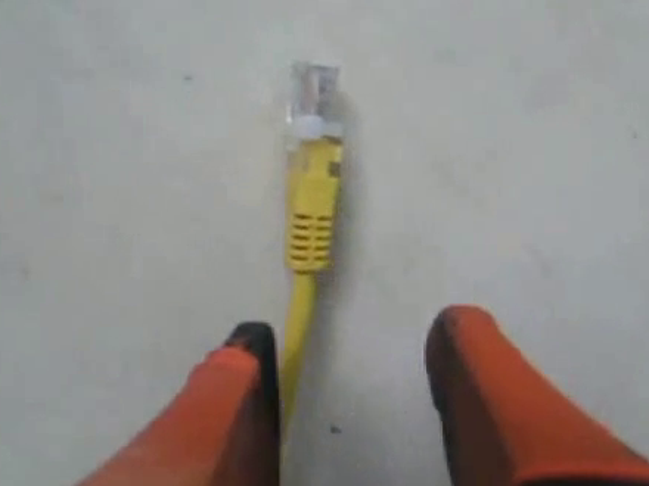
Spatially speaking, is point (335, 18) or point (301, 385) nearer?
point (335, 18)

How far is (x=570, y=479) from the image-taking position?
7.3 centimetres

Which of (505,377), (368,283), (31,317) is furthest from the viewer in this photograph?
(368,283)

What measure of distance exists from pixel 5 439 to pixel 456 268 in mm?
101

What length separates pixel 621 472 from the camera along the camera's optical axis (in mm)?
74

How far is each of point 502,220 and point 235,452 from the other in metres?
0.104

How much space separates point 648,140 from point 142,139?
125 millimetres

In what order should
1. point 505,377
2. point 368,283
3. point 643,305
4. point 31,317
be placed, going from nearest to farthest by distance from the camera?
point 505,377
point 31,317
point 368,283
point 643,305

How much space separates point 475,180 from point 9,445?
0.112m

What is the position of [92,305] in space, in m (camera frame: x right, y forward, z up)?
(-0.046, 0.148, -0.012)

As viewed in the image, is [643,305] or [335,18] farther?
[643,305]

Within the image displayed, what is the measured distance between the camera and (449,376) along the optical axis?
113mm

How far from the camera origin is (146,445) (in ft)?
0.275

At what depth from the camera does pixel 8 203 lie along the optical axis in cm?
13.9

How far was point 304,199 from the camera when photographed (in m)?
0.136

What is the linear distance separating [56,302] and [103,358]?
15 mm

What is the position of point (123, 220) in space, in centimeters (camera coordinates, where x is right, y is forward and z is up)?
(-4.0, 14.5, 0.5)

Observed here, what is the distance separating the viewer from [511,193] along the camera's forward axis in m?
0.172

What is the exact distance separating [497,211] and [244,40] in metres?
0.072

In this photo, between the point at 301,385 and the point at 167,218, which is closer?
the point at 167,218

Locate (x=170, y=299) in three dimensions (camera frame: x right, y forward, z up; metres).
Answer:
(-0.031, 0.152, -0.011)

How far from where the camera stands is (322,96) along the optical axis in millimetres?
148

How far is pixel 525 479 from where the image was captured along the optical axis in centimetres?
7.4
